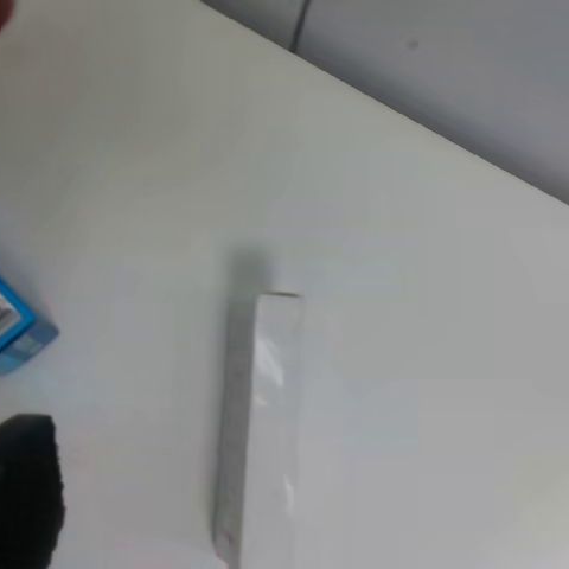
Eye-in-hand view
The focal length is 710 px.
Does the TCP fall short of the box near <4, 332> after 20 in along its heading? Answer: No.
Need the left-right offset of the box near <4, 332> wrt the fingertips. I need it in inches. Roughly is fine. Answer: 7 in to the left.
